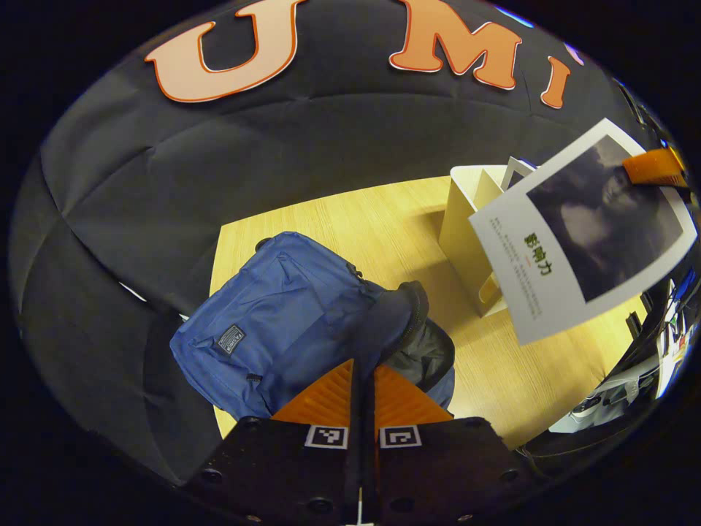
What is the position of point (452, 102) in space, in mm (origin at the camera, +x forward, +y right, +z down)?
(381, 232, -425)

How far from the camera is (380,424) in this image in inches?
2.77

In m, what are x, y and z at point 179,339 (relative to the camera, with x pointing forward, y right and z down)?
(0.261, -0.256, 0.126)

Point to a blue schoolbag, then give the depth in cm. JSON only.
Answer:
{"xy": [283, 321], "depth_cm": 29.9}

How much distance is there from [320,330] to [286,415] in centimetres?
22.2

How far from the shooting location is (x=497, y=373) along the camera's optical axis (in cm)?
29.4

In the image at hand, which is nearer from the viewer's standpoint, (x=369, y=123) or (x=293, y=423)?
(x=293, y=423)

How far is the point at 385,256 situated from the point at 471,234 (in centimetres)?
18.2

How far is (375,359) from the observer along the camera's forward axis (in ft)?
0.430

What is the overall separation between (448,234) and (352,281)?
0.231 metres

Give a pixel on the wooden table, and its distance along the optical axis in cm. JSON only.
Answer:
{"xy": [393, 234], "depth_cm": 50.8}

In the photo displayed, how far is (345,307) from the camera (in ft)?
1.044

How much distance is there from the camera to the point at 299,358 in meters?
0.270

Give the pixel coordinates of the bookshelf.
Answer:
[466,219]

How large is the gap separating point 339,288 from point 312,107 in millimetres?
385

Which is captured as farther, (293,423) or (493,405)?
(493,405)

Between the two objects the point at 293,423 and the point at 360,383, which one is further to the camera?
the point at 360,383

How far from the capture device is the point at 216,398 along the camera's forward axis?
0.220m

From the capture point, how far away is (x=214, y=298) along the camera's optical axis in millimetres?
301

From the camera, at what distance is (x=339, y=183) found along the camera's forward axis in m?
0.563
